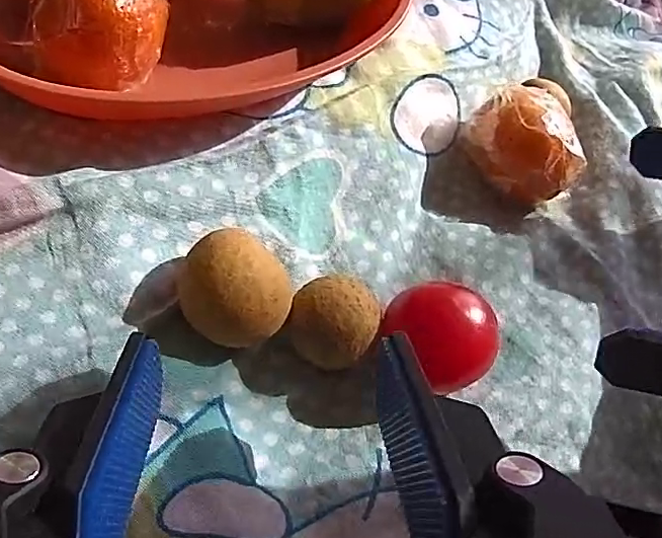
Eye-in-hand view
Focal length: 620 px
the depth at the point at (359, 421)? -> 144 mm
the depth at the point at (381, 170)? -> 182 mm
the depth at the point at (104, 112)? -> 143 mm
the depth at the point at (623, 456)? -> 158 mm
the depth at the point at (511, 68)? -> 232 mm
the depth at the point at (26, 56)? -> 153 mm
